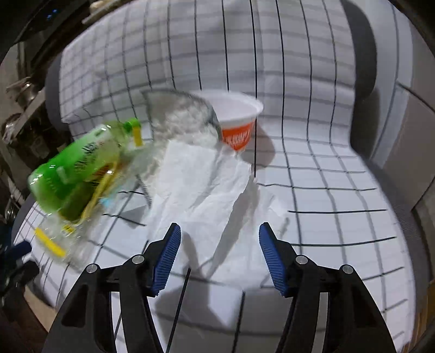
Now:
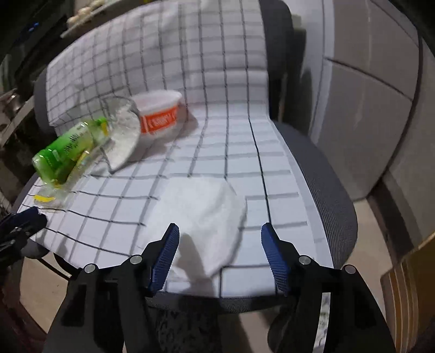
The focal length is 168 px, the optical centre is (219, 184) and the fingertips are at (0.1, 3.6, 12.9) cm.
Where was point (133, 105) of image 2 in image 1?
[212, 112]
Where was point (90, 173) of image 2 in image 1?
[118, 213]
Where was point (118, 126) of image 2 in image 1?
[168, 141]
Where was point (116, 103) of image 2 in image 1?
[168, 102]
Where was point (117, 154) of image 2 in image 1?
[161, 184]
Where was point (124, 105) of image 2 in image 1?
[184, 109]
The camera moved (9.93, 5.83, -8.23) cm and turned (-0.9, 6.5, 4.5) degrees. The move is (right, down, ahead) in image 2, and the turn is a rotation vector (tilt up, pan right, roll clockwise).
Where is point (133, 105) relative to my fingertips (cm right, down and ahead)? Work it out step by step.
Match in image 1: (212, 112)
Lens distortion: too large to triangulate
Depth by eye ≈ 20.3 cm
Right of the camera ≈ -12.6 cm
Down from the camera ≈ -11.6 cm
Offset = (right, down, depth) - fingertips = (-12.6, -11.6, 20.3) - (0.1, 3.6, 12.9) = (-12.7, -15.2, 7.4) cm
If I closed now, would that point be between the fingertips? no
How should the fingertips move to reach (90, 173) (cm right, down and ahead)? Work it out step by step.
Match in image 1: (118, 213)
Lens distortion: too large to triangulate
Depth by eye ≈ 23.6 cm
Right of the camera ≈ -23.2 cm
Down from the camera ≈ -2.1 cm
Offset = (right, down, depth) - fingertips = (-23.2, -2.1, 23.6) - (0.1, 3.6, 12.9) = (-23.3, -5.7, 10.7) cm
If I closed now, would that point be between the fingertips? no
